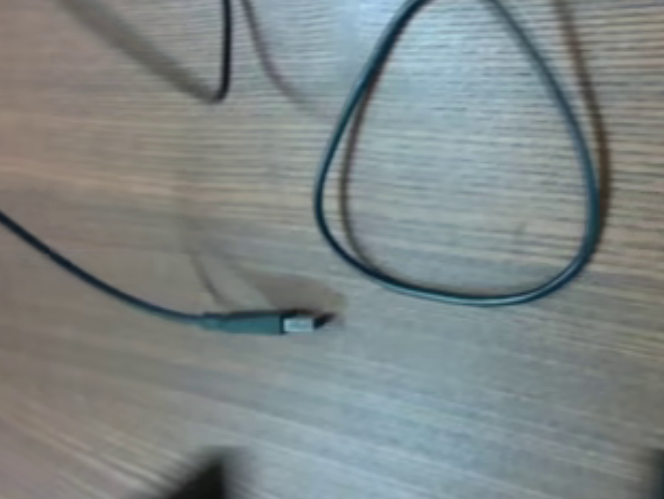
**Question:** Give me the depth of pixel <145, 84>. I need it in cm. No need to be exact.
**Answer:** Looks like 31 centimeters.

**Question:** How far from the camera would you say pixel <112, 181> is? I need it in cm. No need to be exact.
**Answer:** I'd say 34 centimeters.

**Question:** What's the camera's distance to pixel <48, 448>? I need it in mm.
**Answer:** It's about 419 millimeters away.

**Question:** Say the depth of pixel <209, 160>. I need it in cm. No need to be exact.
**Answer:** Somewhere near 29 centimeters.

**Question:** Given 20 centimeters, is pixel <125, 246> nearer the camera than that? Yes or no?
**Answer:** no

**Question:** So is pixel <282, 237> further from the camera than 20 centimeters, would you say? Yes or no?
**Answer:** yes

